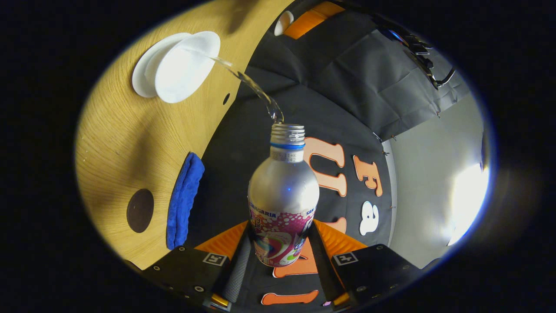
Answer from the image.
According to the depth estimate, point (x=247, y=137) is 52.8 centimeters from the camera.
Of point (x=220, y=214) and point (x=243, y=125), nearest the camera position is point (x=220, y=214).
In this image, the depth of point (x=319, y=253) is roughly 8.2 centimeters.
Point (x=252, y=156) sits 52.4 centimeters from the camera.
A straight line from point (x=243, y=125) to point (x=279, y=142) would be 47.8 centimeters long.
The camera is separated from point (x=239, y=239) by 9.5 centimeters.
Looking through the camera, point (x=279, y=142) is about 9.4 centimeters away.
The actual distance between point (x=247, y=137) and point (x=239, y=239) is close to 47.6 centimeters.
